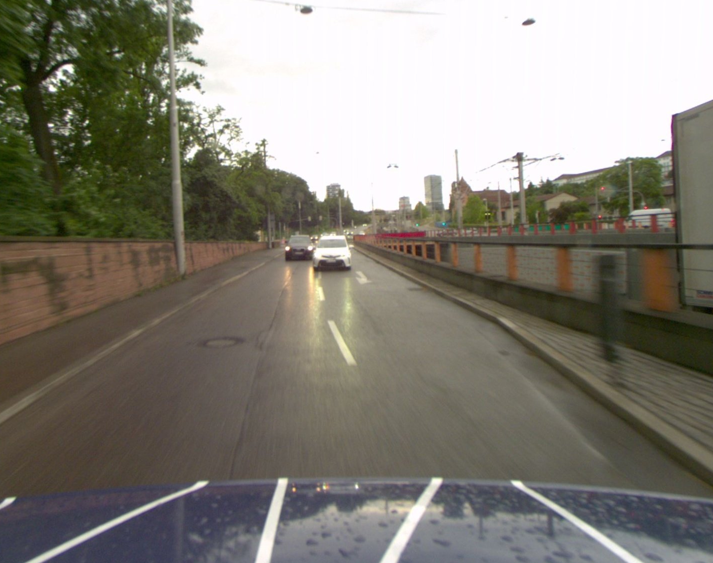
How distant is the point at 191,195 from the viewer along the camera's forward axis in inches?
1003

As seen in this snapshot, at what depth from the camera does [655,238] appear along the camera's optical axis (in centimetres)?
818

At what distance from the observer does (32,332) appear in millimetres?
6817

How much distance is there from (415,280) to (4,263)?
11912mm

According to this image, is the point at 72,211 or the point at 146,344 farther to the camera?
the point at 72,211

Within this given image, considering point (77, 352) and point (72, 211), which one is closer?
point (77, 352)

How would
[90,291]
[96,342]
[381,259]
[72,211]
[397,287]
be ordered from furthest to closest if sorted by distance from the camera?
1. [381,259]
2. [397,287]
3. [72,211]
4. [90,291]
5. [96,342]

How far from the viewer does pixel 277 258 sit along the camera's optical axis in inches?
1239

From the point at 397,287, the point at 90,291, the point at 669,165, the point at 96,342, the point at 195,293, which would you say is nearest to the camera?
the point at 96,342

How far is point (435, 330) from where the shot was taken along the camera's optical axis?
8.58 m

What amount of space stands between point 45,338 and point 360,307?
22.0ft

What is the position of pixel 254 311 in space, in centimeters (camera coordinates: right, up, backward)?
(-249, -71, -1051)

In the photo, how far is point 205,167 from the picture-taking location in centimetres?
2685

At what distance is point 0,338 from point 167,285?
882cm

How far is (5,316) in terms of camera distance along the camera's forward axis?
6109 mm

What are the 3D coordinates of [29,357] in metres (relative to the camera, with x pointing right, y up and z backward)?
(-4.69, -1.10, -5.90)

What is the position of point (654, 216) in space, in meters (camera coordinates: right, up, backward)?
(4.65, 1.09, -8.16)

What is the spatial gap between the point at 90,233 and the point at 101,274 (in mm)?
2276

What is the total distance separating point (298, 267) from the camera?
23.9 meters

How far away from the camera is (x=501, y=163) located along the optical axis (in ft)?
137

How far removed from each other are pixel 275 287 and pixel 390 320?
693cm

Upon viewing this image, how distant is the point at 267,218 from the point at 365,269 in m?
28.1

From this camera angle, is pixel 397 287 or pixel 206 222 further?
pixel 206 222
